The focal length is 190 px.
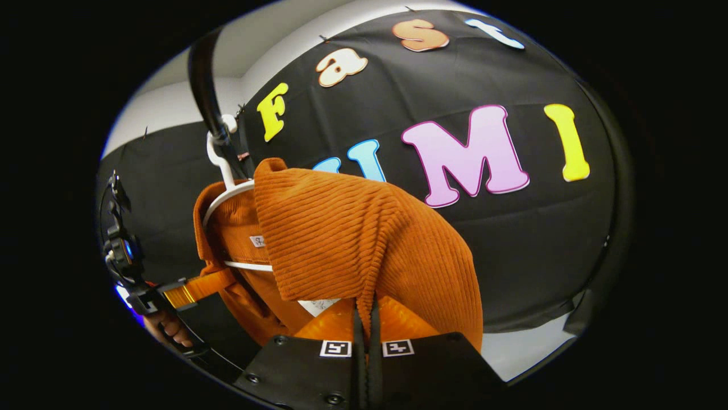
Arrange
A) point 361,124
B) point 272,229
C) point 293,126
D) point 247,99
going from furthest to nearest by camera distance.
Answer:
point 247,99, point 293,126, point 361,124, point 272,229

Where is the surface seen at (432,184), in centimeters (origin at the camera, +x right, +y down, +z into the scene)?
(20.9, -9.0, 54.0)

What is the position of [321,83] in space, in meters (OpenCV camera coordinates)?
(-0.192, -0.614, 0.589)

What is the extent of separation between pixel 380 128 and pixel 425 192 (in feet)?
0.94

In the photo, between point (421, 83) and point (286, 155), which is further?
point (286, 155)

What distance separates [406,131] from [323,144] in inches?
13.36

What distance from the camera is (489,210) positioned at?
1.549 feet

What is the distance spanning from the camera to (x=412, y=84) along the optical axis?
45.7 cm

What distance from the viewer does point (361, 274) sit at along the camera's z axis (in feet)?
0.38

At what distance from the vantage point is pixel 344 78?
54.3cm

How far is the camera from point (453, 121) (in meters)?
0.45

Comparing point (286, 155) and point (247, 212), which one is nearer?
point (247, 212)

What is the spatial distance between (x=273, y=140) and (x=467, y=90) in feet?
2.92

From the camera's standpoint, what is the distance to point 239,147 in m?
0.92

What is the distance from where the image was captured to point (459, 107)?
16.54 inches

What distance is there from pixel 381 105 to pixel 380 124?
8.4 centimetres

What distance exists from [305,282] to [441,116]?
586mm

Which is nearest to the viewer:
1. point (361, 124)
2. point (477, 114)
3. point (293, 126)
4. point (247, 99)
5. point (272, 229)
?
point (272, 229)

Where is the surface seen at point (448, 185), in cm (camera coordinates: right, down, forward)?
(25.4, -8.6, 51.6)

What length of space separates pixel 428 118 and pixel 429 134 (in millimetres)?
62

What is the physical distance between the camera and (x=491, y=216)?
47.3 cm

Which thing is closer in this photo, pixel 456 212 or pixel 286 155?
pixel 456 212

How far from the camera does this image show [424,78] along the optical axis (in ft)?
1.41
